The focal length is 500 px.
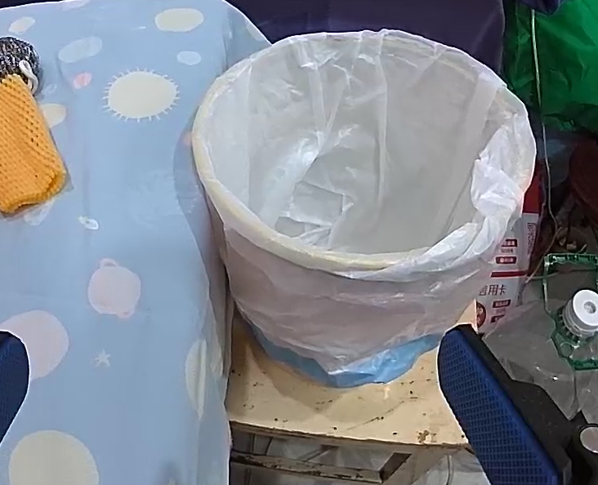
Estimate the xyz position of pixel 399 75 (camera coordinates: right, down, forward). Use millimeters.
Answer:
(93, -148, 434)

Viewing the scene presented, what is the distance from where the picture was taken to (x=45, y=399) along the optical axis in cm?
24.8

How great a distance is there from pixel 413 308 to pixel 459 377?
21.2 cm

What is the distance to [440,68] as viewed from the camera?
410 mm

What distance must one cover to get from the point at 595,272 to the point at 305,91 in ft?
1.724

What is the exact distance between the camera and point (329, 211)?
1.810 feet

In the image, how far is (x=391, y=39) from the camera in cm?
41.7

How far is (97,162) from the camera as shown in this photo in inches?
14.15

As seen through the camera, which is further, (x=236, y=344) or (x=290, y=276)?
(x=236, y=344)

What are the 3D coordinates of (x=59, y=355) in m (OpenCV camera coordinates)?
(-0.137, 0.069, 0.266)

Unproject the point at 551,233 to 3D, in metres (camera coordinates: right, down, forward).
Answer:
(0.574, -0.008, 1.049)

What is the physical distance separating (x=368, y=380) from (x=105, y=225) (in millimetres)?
227

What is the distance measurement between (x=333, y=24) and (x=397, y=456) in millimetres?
612

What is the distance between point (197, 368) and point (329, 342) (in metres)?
0.101

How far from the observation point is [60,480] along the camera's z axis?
22.3cm

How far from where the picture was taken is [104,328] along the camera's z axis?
0.282m

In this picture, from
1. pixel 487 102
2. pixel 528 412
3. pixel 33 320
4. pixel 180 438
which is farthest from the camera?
pixel 487 102

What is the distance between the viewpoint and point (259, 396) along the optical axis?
0.489 meters

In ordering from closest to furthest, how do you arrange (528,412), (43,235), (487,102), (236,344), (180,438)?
(528,412) → (180,438) → (43,235) → (487,102) → (236,344)

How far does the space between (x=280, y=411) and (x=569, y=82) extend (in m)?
0.648

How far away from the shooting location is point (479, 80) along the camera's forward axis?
385 mm

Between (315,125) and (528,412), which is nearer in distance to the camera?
(528,412)

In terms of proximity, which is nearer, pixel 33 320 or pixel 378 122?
pixel 33 320
